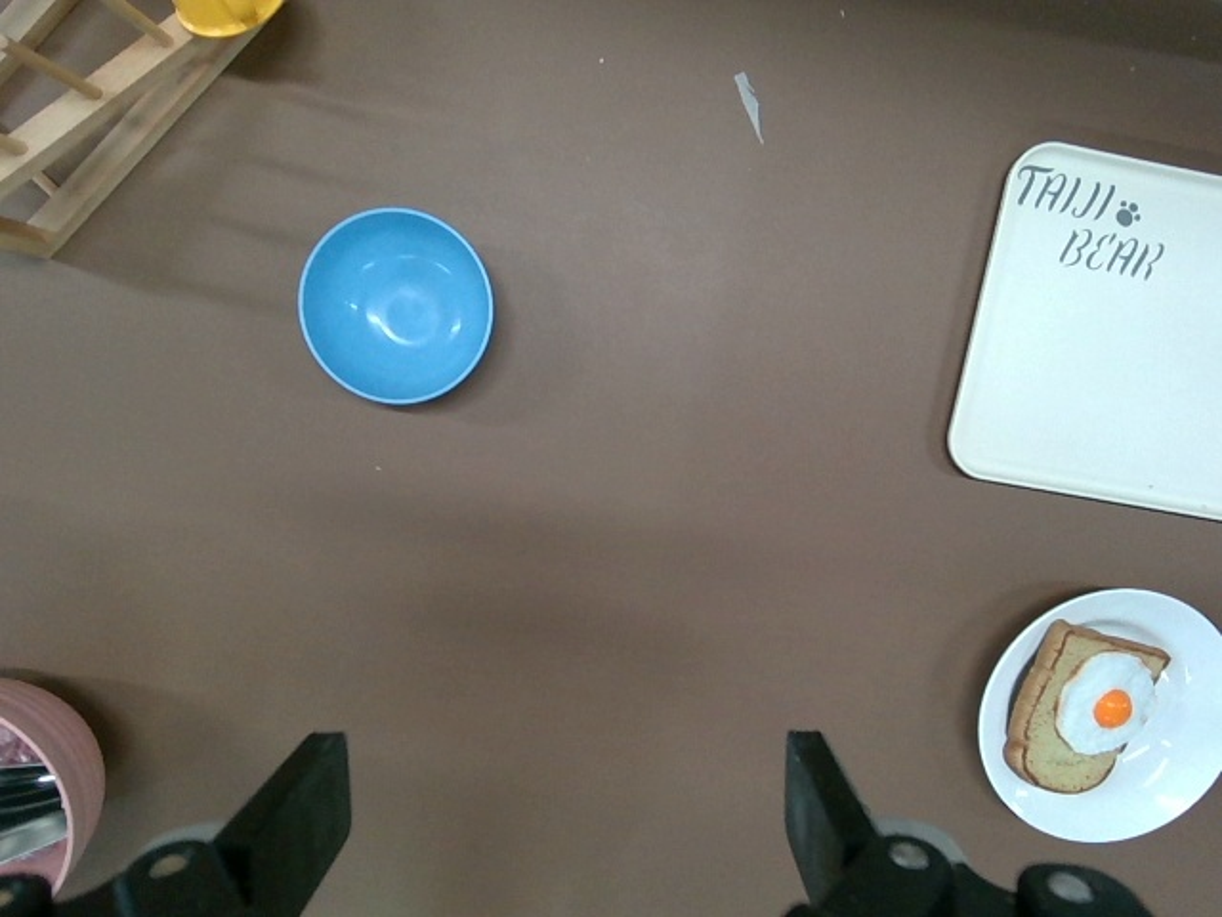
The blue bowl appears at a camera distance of twenty-two inches.
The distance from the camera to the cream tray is twenty-three inches.
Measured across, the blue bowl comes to five inches.
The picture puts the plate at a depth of twenty-four inches.
